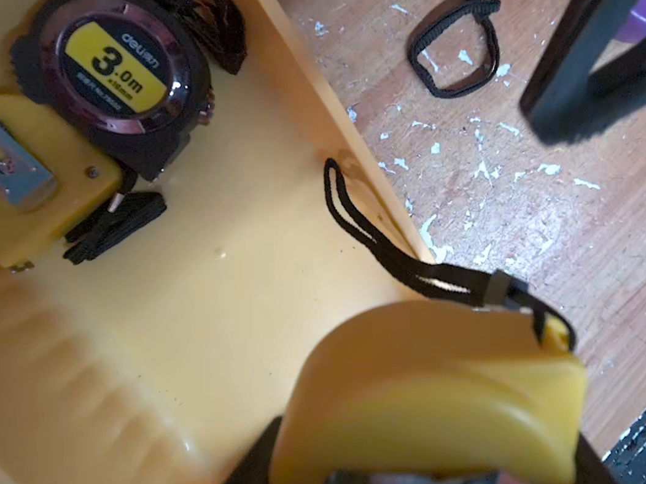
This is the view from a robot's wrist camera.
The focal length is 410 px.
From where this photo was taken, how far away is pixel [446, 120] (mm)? Around 222 mm.
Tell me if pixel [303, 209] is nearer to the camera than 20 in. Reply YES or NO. YES
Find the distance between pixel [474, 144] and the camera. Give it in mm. 225 mm.
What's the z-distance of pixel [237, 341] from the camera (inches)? 9.3 in.
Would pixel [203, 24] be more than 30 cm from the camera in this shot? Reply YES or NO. NO
